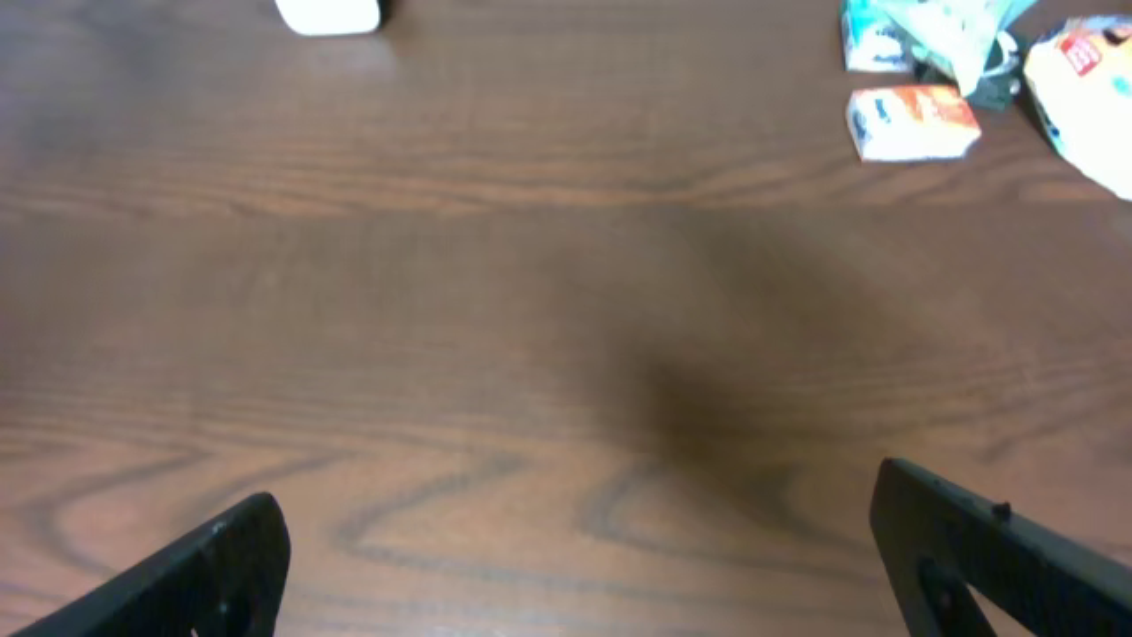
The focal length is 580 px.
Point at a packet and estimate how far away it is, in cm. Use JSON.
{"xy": [913, 124], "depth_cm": 38.9}
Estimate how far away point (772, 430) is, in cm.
33.2
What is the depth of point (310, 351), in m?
0.377
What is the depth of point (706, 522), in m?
0.312
